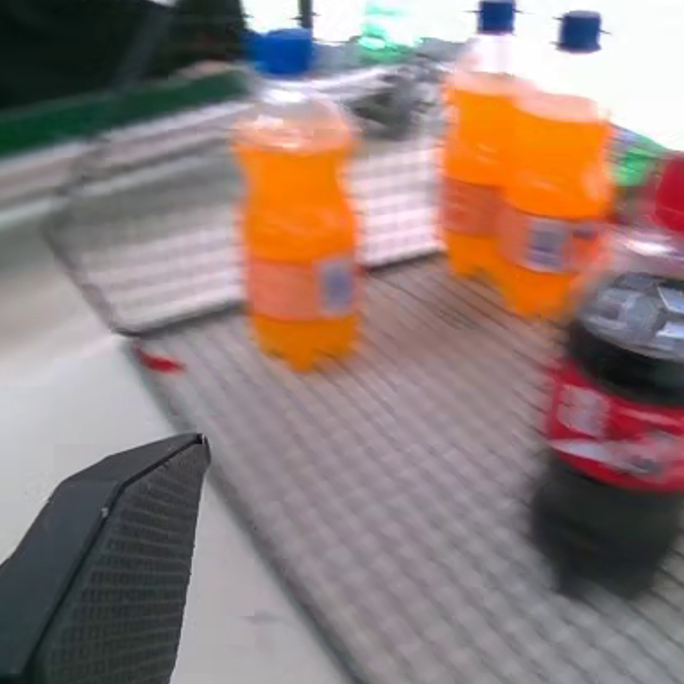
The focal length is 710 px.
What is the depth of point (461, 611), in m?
0.256
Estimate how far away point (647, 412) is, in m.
0.204
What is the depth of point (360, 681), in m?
0.233
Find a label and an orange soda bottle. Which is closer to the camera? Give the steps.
Label: pixel (283, 290), depth ≈ 34.0 cm
Orange soda bottle: pixel (478, 85), depth ≈ 39.0 cm
Compare the depths: 34.0 < 39.0
Closer: label
